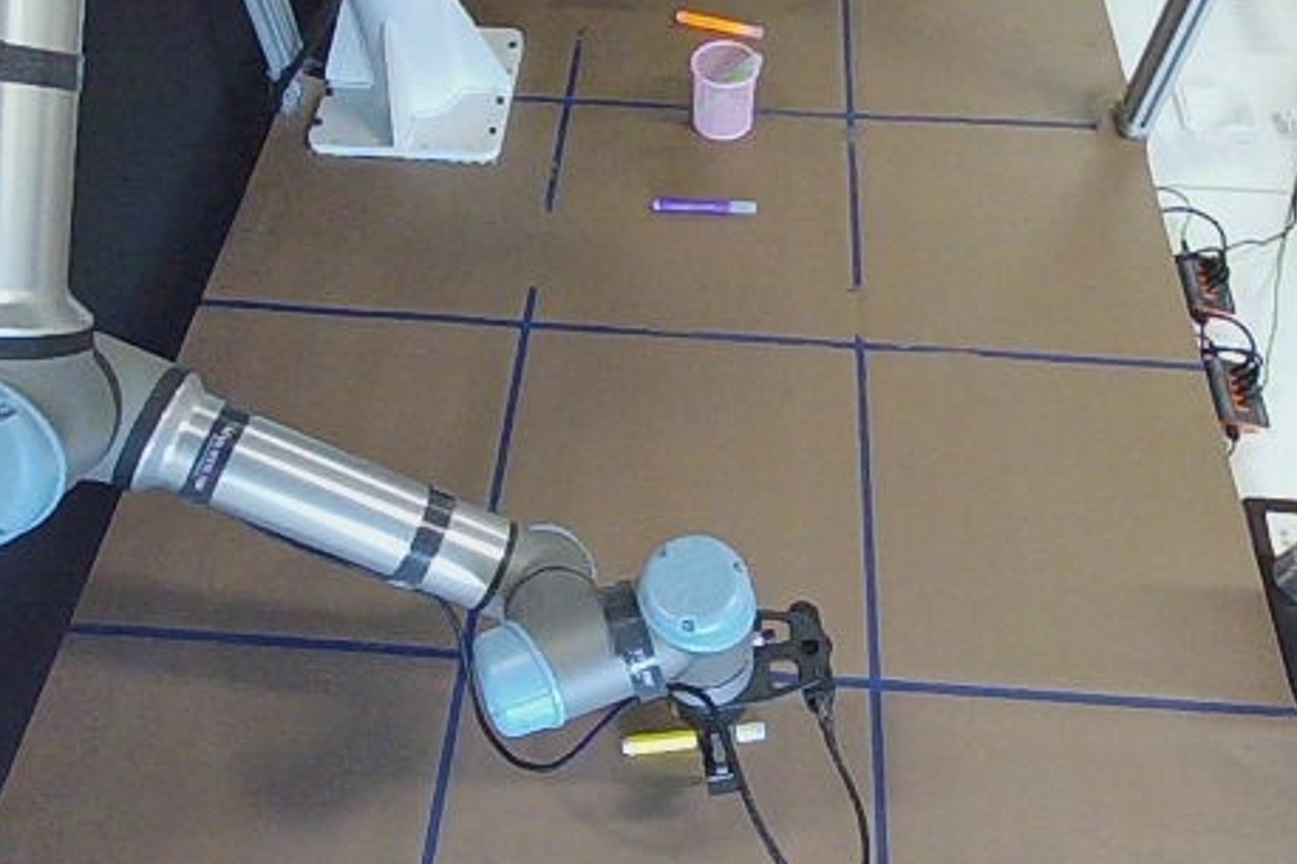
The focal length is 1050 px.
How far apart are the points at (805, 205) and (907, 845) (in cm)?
77.2
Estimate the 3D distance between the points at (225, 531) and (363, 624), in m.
0.191
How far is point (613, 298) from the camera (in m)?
1.272
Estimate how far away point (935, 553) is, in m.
1.087
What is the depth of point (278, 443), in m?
0.763
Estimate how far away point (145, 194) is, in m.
1.304
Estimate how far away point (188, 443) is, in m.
0.736
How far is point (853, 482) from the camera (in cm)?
113.4
